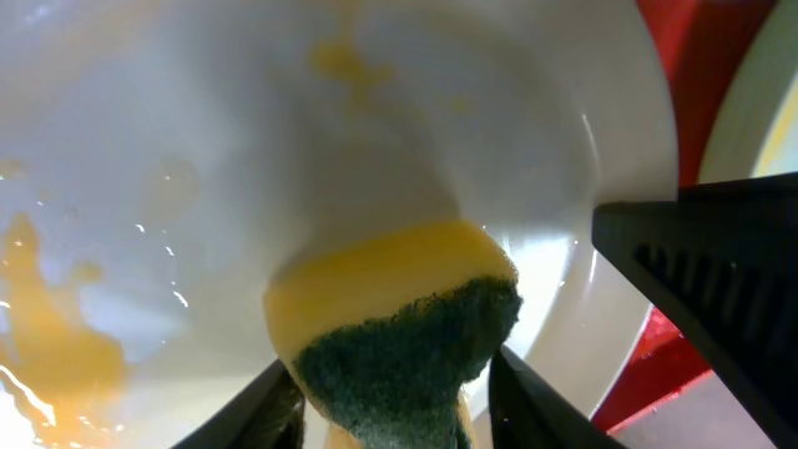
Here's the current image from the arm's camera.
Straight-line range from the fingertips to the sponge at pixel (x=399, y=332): 1.0 inches.
